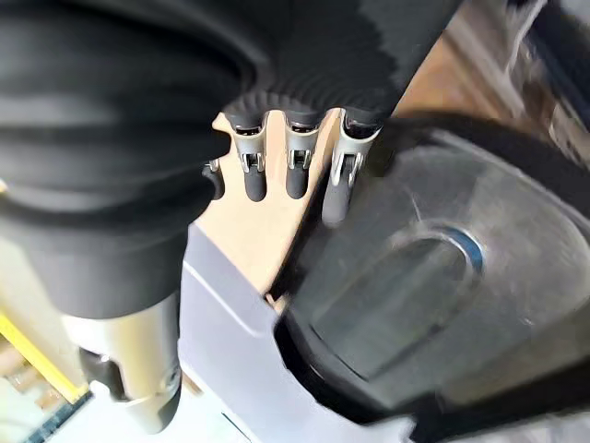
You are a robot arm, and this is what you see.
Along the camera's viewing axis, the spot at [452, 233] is 19.7 cm out.
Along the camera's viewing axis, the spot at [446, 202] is 18.8 cm out.
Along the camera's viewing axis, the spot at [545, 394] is 21.0 cm out.
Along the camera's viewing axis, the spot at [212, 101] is 5.7 cm out.
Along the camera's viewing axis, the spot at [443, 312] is 23.0 cm out.
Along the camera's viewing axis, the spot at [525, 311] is 20.2 cm out.
